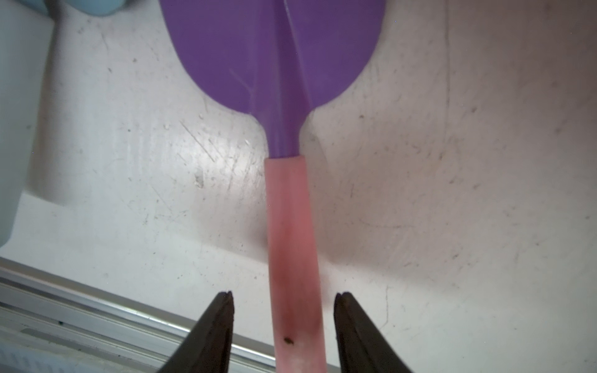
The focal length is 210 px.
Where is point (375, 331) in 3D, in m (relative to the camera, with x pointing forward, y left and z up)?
(0.070, -0.029, -0.045)

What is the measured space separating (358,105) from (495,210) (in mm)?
78

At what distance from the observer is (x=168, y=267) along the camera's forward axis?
0.128 metres

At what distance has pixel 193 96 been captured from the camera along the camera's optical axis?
0.287 ft

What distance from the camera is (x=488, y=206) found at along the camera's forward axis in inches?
3.69

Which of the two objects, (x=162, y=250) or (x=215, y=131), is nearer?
(x=215, y=131)

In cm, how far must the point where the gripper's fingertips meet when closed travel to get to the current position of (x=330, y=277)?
3.3

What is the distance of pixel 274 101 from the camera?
8.1 cm

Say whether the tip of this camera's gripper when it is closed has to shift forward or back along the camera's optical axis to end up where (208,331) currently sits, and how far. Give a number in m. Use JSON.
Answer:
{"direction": "back", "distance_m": 0.024}

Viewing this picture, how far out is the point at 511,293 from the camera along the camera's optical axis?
111mm

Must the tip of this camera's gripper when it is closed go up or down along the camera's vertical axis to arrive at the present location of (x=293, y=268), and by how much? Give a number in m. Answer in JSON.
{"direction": "up", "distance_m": 0.019}

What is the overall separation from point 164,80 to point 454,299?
0.177 m

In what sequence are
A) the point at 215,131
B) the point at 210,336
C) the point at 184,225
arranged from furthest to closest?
the point at 184,225 > the point at 215,131 > the point at 210,336

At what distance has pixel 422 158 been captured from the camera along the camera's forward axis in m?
0.089

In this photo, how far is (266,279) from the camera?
124mm

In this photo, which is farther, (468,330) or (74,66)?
(468,330)

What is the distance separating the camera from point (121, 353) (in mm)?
170

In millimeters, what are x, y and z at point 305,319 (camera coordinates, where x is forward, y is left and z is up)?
(88, -7, -53)

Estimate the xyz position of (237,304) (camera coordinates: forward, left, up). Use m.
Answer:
(0.135, 0.033, -0.071)

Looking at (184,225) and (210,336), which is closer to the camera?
(210,336)

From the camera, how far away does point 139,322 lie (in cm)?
15.3

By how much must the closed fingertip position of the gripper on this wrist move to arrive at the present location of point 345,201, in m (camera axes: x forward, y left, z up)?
(0.005, -0.026, 0.044)

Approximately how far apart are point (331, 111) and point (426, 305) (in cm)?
11.6

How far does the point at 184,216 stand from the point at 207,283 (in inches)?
1.77

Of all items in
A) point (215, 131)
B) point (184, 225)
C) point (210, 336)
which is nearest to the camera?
point (210, 336)

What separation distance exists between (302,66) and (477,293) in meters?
0.141
